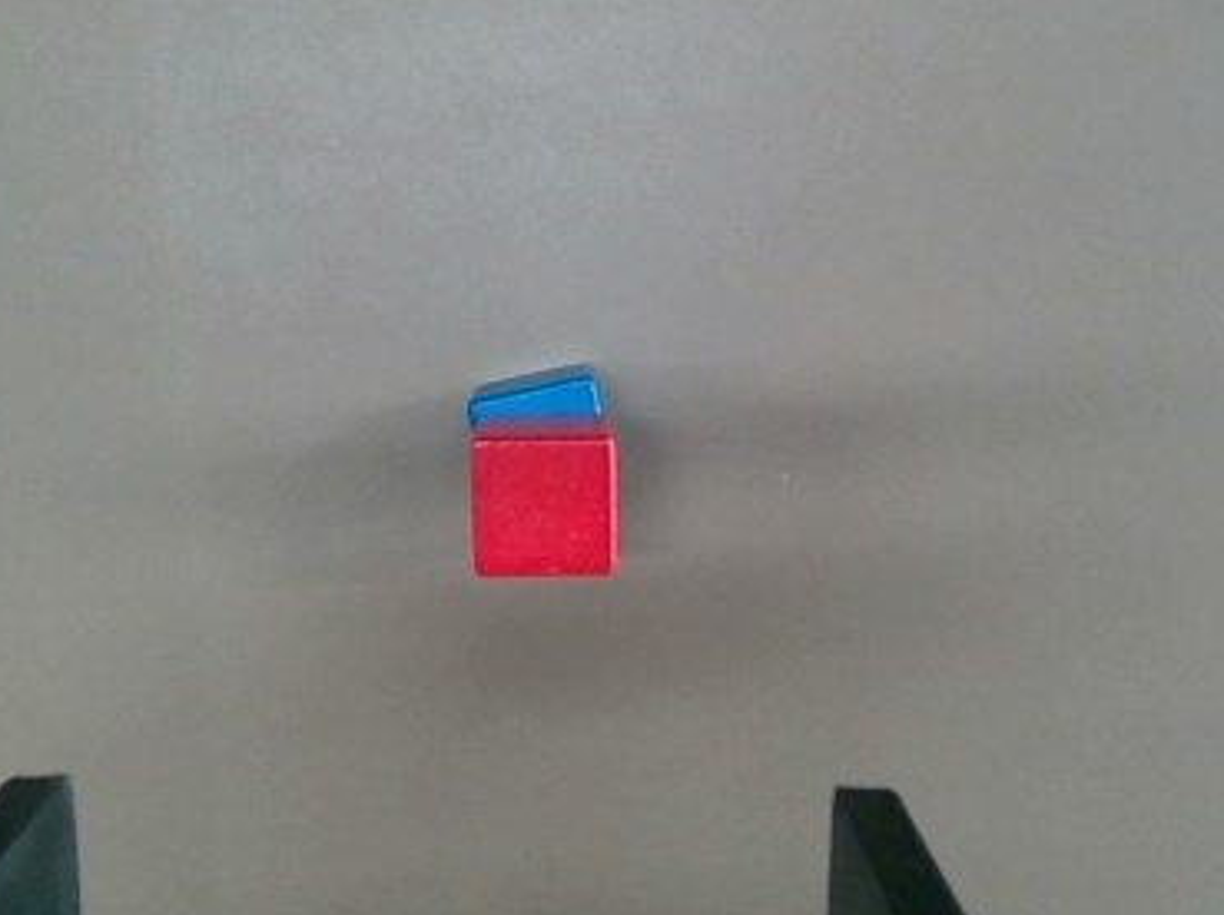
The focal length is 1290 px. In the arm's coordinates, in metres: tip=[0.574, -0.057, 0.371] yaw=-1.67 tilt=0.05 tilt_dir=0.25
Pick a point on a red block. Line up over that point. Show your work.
Red block: at (545, 472)
Going straight down, the gripper lands at: (524, 464)
Error right in the image ≈ 0.007 m
Error up in the image ≈ -0.003 m
Image right, in the arm's axes = (cos(yaw), sin(yaw)) = (cos(-1.67), sin(-1.67)) = (-0.099, -0.995)
Image up, in the arm's axes = (-sin(yaw), cos(yaw)) = (0.995, -0.099)
Move = error right × image right + error up × image up = 0.007 × (-0.099, -0.995) + (-0.003) × (0.995, -0.099) = (-0.004, -0.007) m
Target = tip + move = (0.574, -0.057) + (-0.004, -0.007) = (0.570, -0.064) m
Distance to move = √((-0.004)² + (-0.007)²) = 0.008 m
Lined up to begin with (within 0.02 m)? 0.008 < 0.02, so yes
